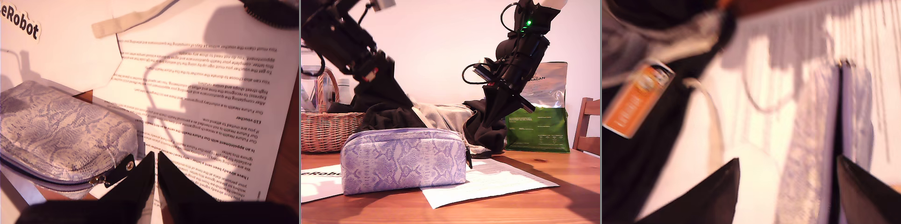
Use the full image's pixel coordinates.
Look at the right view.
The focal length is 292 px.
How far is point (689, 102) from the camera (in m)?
0.349
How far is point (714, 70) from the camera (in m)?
0.361
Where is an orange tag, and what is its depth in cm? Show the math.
Position in the image: (636, 98)
Edges: (613, 131), (662, 62)
Size in pixels = √((662 - 613)² + (131 - 62)²) = 85 px
Real size ≈ 10.2 cm
Distance = focal length × real size / size in pixels = 292 × 10.2 / 85 = 35.0 cm
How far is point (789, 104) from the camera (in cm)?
30.0
